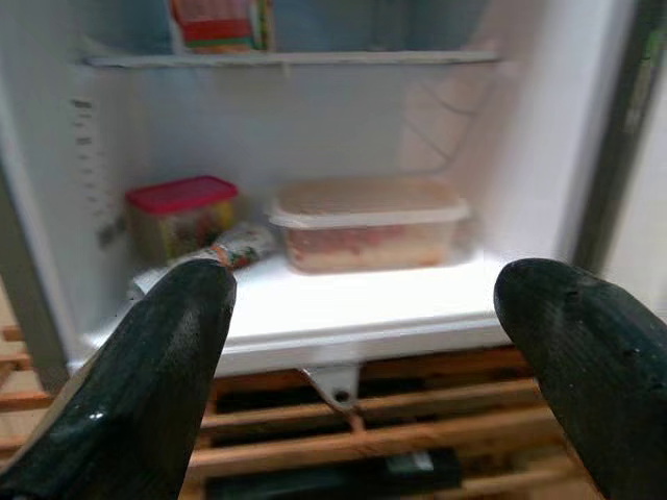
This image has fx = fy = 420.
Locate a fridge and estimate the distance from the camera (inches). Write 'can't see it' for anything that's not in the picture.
312,314, 13 inches

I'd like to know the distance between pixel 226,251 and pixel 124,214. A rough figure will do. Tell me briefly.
The estimated distance from pixel 124,214 to pixel 226,251 is 4 inches.

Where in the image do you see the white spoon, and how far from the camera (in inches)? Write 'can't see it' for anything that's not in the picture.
can't see it

